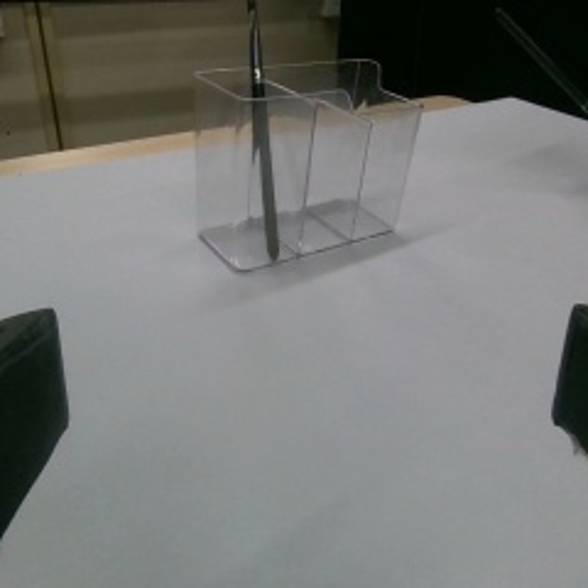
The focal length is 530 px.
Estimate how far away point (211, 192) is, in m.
0.309
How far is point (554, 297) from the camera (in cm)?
30.9
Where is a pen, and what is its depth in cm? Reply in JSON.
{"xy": [263, 140], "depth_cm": 26.8}
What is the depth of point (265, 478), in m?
0.198
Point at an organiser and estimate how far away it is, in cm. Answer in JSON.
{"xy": [341, 128], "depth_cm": 29.1}
